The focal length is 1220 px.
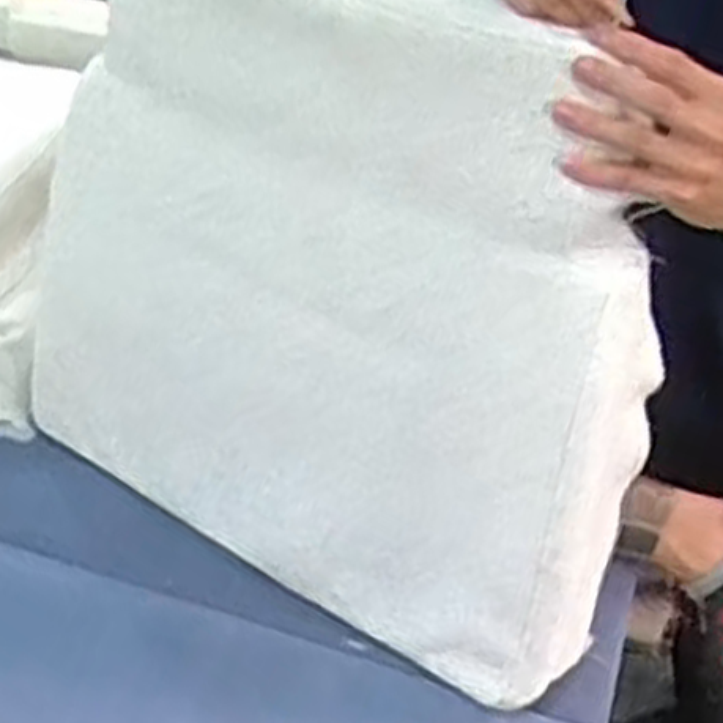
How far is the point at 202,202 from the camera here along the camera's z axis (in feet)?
2.940

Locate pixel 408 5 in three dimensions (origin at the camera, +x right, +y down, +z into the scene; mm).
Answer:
(31, -230, 778)

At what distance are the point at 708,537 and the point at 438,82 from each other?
50.9 cm

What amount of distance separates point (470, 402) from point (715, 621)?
38.3 cm

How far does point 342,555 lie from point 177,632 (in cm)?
15.2

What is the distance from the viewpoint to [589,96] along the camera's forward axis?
0.731m

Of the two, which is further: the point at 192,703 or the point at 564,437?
the point at 192,703

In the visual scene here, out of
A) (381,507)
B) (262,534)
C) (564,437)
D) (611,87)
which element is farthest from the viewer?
(262,534)

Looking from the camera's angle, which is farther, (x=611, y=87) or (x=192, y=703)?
(x=192, y=703)

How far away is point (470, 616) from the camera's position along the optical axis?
3.009ft

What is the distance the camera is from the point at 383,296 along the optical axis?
0.820 meters

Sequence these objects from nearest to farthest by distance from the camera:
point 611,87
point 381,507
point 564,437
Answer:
point 611,87
point 564,437
point 381,507

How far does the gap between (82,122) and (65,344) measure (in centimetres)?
19.9

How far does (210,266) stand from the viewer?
0.907m

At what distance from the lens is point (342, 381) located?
2.865 ft

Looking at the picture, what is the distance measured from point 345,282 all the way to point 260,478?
210mm

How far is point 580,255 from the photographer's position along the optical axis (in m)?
0.767

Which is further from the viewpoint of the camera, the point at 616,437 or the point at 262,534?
the point at 262,534

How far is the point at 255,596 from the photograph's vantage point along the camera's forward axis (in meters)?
1.033

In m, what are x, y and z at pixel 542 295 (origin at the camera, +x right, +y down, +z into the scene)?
(0.115, -0.042, 0.778)

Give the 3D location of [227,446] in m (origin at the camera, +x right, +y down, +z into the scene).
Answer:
(-0.106, 0.067, 0.975)

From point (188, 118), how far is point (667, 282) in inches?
16.60

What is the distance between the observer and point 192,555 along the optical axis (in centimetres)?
106.0
